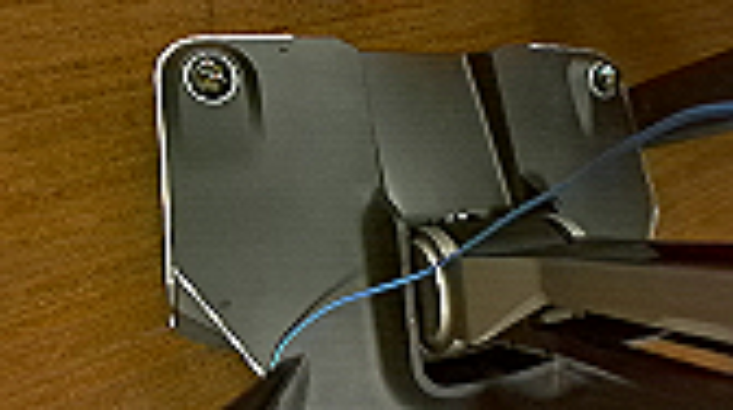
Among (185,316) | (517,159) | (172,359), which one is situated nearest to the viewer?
(185,316)

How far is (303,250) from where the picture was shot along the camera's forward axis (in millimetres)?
403

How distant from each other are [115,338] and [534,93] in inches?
28.69

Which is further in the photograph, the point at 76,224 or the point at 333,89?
the point at 76,224

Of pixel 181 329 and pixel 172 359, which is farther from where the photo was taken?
pixel 172 359

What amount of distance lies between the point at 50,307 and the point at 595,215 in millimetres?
809

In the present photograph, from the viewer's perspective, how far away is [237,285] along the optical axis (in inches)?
15.05

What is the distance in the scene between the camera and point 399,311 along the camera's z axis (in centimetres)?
40.1

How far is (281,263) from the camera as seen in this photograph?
39.5 cm

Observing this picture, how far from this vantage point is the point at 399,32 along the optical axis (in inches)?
26.99

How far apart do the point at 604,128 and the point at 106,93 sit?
771 millimetres

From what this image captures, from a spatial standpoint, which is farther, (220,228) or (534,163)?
(534,163)

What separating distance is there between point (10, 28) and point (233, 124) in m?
0.487

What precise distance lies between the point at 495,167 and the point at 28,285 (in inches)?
27.55

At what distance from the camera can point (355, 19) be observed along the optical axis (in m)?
0.665

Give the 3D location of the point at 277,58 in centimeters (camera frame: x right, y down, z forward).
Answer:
(-9.8, -16.2, 43.7)

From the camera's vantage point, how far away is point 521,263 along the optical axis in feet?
0.936

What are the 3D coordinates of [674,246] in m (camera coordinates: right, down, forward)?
(0.217, 0.029, 0.278)

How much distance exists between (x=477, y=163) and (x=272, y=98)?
0.277m

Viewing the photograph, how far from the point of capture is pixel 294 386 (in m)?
0.104

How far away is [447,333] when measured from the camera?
0.348 m

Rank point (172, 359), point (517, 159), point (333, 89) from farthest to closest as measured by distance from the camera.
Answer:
point (172, 359), point (517, 159), point (333, 89)

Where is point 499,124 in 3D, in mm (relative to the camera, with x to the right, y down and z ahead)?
(179, -109, 532)
